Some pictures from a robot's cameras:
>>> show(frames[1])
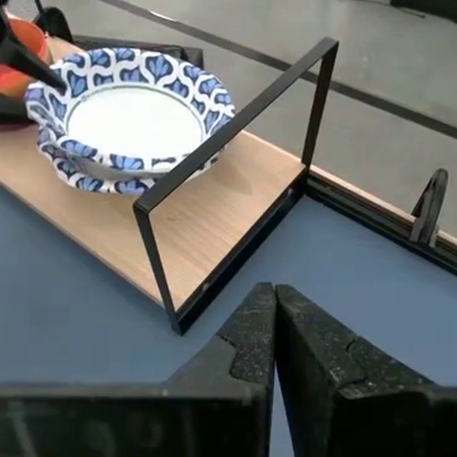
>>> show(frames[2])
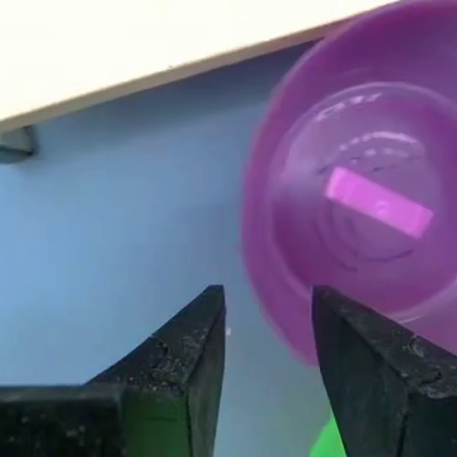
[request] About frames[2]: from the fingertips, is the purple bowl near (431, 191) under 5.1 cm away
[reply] no
